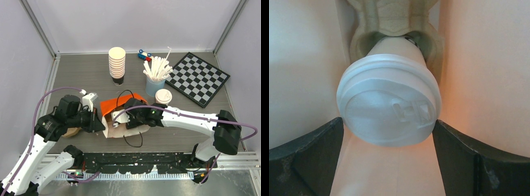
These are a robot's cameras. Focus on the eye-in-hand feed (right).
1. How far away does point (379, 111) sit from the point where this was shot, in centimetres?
roughly 13.0 centimetres
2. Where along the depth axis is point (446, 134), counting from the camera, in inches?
roughly 4.5 inches
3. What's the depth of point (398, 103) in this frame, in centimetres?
roughly 12.6 centimetres
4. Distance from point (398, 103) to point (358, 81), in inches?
roughly 1.3 inches
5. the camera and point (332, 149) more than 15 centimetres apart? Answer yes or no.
no
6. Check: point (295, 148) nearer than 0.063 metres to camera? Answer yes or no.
no
